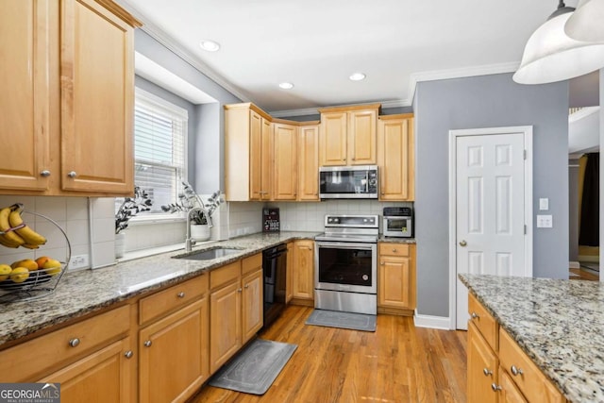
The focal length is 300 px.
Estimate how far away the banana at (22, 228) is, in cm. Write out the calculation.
Edge pixels: (12, 205), (41, 245)
True size ≈ 21.9 cm
Size in pixels = √((41 − 12)² + (245 − 205)²) = 49 px
Depth = focal length × true size / size in pixels = 300 × 21.9 / 49 = 134.1 cm
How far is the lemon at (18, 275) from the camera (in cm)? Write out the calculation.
Edge pixels: (10, 275), (29, 275)
True size ≈ 7.9 cm
Size in pixels = 29 − 10 = 19 px
Depth = focal length × true size / size in pixels = 300 × 7.9 / 19 = 124.7 cm
